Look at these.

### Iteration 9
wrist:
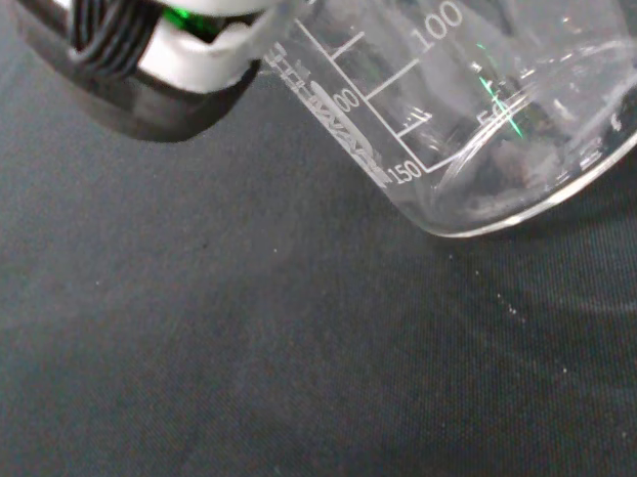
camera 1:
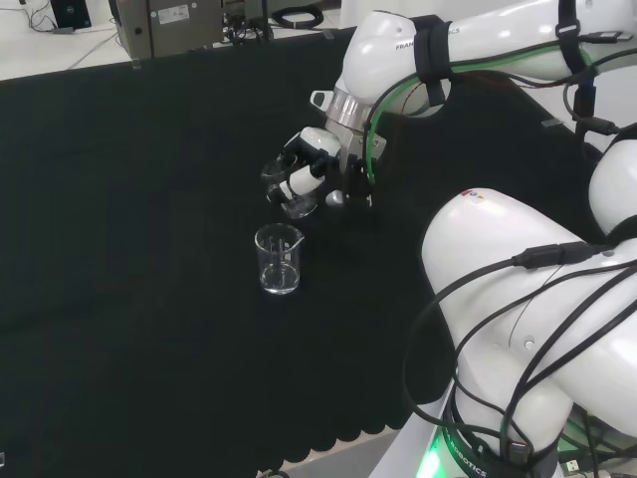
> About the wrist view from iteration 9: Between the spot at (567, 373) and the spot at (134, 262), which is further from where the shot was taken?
the spot at (134, 262)

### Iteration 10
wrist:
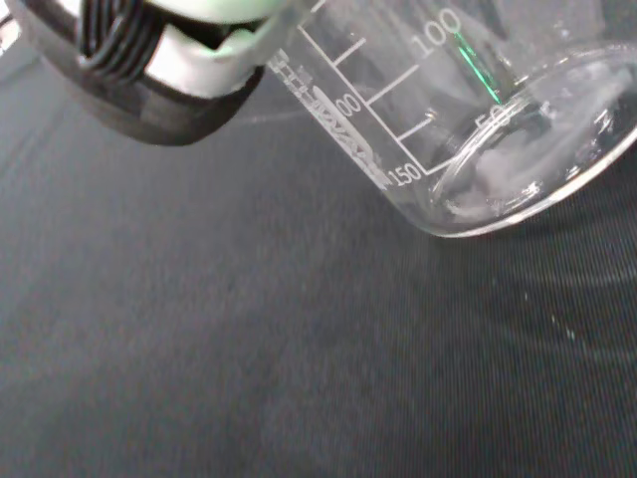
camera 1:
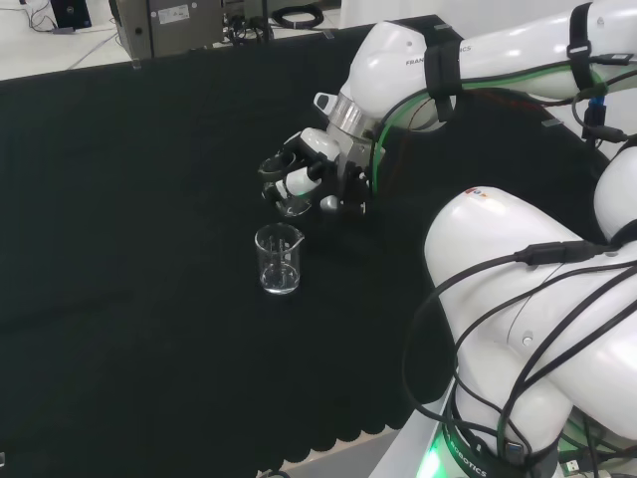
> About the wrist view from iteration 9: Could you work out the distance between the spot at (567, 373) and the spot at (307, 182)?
about 3.8 in
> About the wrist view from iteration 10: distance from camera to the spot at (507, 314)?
about 5.0 in
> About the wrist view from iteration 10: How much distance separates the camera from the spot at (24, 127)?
about 16.6 in
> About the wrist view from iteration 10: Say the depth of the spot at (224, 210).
about 8.4 in
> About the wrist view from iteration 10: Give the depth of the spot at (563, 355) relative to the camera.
about 4.5 in
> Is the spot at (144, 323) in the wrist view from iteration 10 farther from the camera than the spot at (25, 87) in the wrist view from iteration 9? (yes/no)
no
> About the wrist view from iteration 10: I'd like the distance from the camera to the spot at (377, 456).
about 4.8 in
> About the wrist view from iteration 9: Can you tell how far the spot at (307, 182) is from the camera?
about 7.4 in
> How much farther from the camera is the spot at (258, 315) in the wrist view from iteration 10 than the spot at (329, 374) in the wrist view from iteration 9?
0.9 in
